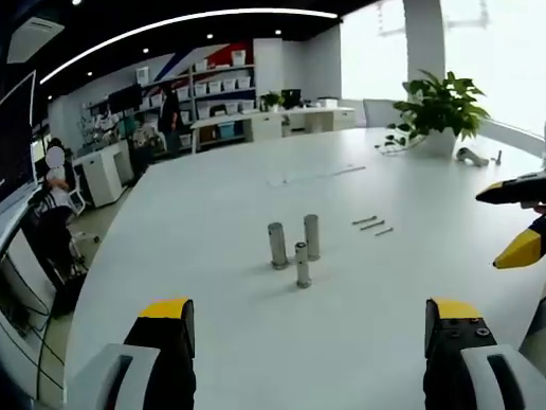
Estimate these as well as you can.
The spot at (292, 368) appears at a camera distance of seventeen centimetres.
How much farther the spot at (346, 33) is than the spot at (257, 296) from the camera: three hundred eleven centimetres.
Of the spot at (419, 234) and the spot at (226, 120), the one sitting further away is the spot at (226, 120).
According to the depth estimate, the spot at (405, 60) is two hundred thirty-five centimetres from the camera.
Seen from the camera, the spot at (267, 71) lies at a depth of four hundred ninety-four centimetres.
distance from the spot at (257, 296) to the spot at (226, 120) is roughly three hundred twenty centimetres
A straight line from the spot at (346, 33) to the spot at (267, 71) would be two hundred twenty-three centimetres long.
